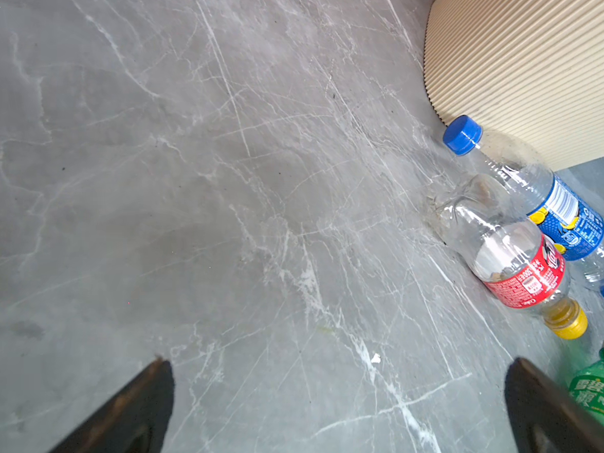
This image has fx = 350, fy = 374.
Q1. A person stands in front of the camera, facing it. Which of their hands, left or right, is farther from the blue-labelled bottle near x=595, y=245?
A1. right

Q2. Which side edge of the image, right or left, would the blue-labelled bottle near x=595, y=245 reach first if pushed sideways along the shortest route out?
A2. right

